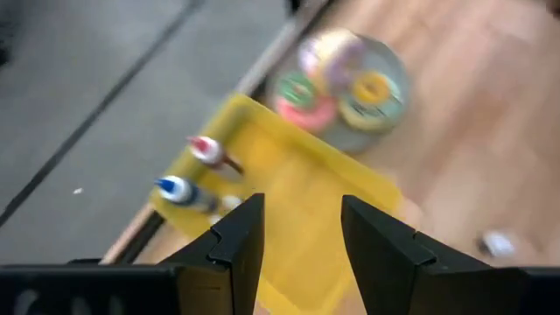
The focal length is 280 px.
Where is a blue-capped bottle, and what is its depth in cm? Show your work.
Position in the image: (179, 191)
Opposite edges: (183, 205), (190, 182)
Size in the image = √((190 − 183)² + (205 − 182)²) = 24 px
True size ≈ 2.8 cm
Depth = focal length × true size / size in the image = 280 × 2.8 / 24 = 32.7 cm
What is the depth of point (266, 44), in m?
1.534
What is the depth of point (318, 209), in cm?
37.4
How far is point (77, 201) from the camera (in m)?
1.445
